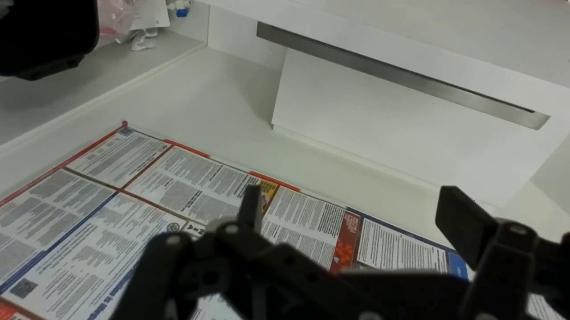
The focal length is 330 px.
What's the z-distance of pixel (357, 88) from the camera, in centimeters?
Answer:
About 55.8 centimeters.
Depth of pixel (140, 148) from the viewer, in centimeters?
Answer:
About 55.8 centimeters.
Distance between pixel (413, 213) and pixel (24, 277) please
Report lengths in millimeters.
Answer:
About 544 millimeters.
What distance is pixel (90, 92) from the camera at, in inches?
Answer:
About 25.1 inches.
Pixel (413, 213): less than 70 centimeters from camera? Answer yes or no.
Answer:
Yes.
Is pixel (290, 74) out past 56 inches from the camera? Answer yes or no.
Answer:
No.
